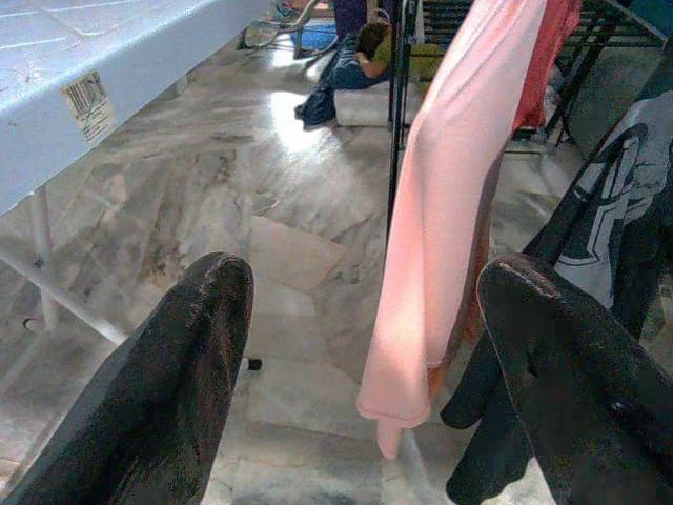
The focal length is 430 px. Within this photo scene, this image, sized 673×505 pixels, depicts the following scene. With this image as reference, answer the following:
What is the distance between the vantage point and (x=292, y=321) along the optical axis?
1019 mm

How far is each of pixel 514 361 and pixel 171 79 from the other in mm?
344

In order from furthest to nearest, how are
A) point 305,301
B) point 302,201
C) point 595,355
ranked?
point 302,201 > point 305,301 > point 595,355

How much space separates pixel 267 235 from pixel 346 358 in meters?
0.485

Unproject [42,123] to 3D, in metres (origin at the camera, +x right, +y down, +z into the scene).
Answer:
(-0.157, -0.066, 0.224)

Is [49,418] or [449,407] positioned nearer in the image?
[449,407]

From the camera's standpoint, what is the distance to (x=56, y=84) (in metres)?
0.229

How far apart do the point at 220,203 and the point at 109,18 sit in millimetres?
1091

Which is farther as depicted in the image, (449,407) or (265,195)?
(265,195)

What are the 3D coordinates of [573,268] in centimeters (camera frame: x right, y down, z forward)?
(20.1, 1.6, 37.1)

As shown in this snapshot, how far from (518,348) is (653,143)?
0.345 m

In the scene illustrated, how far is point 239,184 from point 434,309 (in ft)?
3.648

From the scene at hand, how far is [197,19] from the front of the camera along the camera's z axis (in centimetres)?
36.3

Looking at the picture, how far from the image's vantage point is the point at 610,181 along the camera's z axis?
0.330m

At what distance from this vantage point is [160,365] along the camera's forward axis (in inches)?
2.38

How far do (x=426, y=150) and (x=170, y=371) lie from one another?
0.292 meters

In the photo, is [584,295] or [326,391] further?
[326,391]

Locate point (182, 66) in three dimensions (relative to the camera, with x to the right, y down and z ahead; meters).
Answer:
(-0.131, -0.152, 0.354)

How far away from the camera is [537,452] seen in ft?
0.255

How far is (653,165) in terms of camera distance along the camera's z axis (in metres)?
0.360

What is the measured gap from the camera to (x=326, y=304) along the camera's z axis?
1.058m

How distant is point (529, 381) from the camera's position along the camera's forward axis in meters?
0.080

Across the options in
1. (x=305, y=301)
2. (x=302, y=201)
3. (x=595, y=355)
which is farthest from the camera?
(x=302, y=201)
